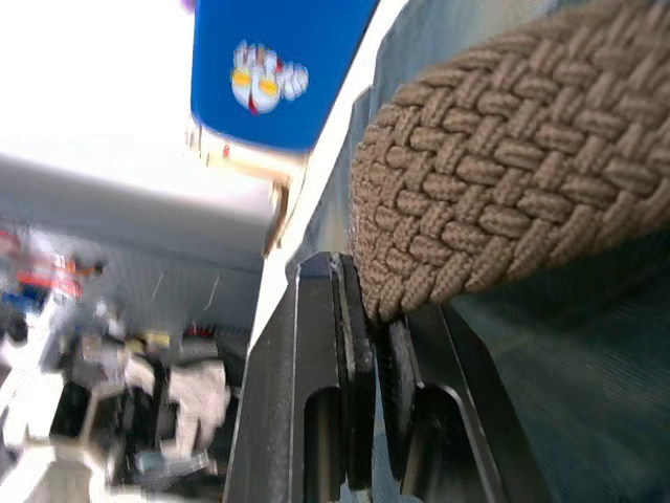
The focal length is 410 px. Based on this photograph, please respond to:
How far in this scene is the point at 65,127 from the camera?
0.883 m

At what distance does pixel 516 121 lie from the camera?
5.8 centimetres

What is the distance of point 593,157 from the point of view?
0.055m

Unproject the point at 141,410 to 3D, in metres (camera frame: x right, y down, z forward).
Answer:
(-0.138, 0.116, 0.293)

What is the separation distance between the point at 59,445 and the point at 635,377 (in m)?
0.312

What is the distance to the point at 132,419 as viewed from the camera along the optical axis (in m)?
0.284

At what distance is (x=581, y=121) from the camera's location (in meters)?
0.056

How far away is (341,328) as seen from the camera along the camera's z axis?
65 mm

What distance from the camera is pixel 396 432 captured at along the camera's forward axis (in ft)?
0.212

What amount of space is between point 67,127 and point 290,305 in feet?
3.382

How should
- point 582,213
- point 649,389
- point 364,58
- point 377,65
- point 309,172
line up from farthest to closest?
point 309,172, point 364,58, point 377,65, point 649,389, point 582,213

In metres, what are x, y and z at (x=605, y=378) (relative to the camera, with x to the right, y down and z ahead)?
(0.067, 0.032, 0.100)

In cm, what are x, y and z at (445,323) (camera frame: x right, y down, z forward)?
(1.8, 1.2, 6.7)

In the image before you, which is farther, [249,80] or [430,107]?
[249,80]

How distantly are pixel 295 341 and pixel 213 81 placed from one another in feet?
1.847

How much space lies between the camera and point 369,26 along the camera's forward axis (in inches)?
18.63

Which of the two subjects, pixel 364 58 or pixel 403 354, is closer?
pixel 403 354

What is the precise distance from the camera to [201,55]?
0.518 metres

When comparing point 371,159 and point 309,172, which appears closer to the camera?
point 371,159

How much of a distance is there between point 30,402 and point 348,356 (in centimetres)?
27.8

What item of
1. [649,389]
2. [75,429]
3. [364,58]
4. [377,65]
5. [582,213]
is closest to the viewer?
[582,213]

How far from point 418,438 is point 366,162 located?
0.044 metres
